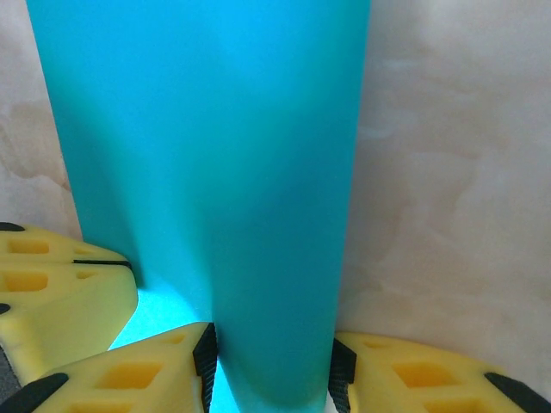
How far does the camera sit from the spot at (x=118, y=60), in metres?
The depth is 0.08m.

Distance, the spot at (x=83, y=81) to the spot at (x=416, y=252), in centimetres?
Around 9cm.

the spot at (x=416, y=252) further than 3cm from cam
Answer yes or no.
yes

